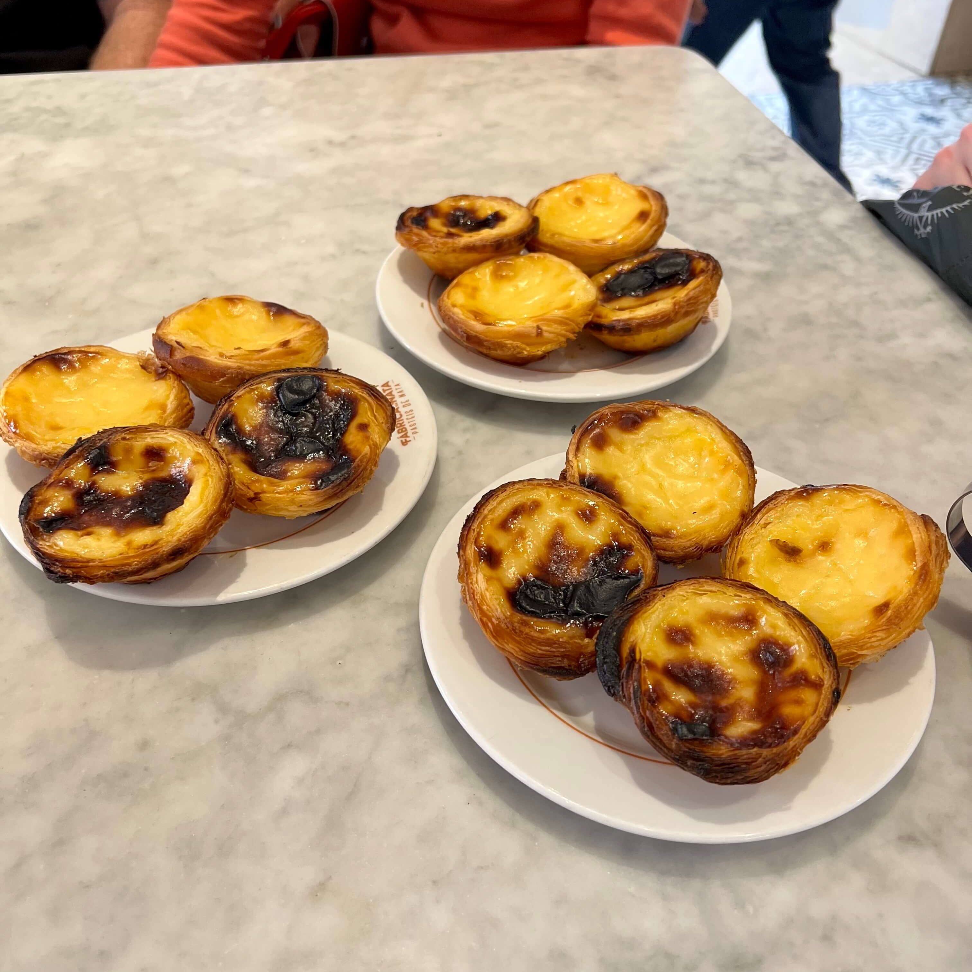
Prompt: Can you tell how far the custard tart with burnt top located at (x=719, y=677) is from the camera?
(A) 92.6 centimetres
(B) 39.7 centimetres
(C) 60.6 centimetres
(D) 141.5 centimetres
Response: B

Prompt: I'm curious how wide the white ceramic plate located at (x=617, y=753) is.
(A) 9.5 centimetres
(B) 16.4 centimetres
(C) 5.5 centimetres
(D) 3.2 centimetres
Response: B

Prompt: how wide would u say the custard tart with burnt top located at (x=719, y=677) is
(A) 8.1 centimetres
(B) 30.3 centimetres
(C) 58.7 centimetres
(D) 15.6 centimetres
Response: A

